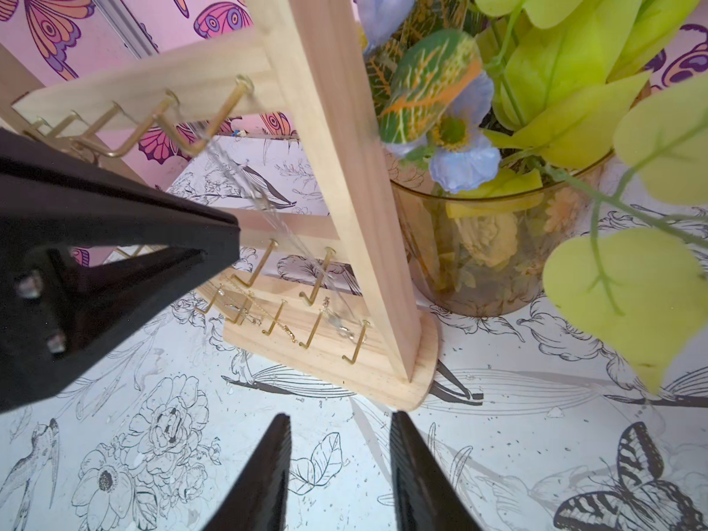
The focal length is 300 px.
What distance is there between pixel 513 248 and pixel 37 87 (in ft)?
1.031

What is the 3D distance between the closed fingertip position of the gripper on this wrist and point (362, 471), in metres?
0.199

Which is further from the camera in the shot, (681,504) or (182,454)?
(182,454)

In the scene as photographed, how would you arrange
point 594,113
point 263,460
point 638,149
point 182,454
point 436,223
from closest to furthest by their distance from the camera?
point 263,460, point 638,149, point 594,113, point 436,223, point 182,454

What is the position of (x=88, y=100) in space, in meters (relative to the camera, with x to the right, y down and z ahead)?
(-0.125, -0.073, 0.133)

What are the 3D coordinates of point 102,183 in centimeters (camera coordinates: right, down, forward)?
(-7.8, -2.4, 8.8)

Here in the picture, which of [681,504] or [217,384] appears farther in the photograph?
[217,384]

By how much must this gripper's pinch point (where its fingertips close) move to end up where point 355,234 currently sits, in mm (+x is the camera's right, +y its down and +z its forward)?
(5, -61, 30)

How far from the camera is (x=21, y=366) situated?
80 millimetres

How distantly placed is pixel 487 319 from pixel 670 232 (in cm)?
20.5

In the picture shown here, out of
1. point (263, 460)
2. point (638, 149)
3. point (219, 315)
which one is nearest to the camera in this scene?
point (263, 460)

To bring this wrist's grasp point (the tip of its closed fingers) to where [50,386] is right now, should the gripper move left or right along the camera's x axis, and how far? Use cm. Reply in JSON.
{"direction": "left", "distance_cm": 9.1}

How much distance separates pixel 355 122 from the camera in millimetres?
102

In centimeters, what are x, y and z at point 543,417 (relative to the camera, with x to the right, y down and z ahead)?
(14.8, 11.1, 24.4)

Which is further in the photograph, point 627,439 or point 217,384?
point 217,384

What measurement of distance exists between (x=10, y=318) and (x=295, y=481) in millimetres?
259

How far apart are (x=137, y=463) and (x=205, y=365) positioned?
111 millimetres

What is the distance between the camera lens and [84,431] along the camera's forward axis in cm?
35.8

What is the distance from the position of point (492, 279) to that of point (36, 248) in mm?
256

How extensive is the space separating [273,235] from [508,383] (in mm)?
227

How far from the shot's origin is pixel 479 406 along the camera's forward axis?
0.849ft

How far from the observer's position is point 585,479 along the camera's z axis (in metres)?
0.220

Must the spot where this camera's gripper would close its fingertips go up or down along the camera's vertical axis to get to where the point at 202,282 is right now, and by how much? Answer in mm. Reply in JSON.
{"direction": "up", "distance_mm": 43}

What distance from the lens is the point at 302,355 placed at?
314 millimetres

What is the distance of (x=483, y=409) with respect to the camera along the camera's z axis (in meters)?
0.257

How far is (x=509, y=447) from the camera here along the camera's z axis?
0.240m

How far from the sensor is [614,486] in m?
0.215
